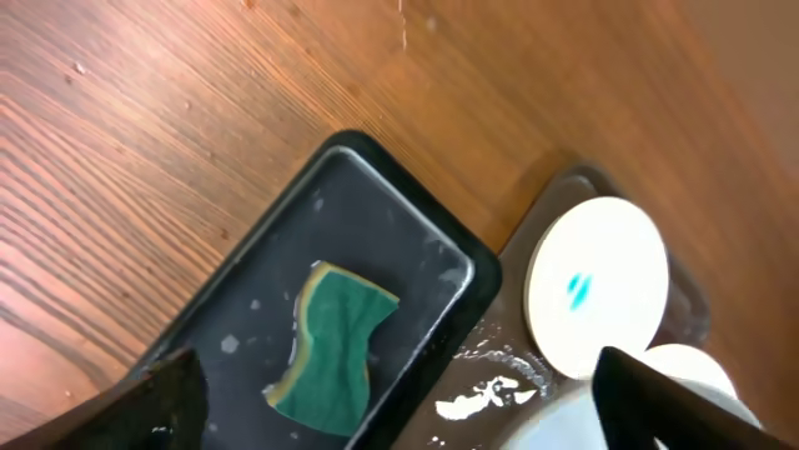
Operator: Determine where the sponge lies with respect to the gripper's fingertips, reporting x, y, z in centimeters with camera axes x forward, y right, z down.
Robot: 20.3, -5.8, 9.0
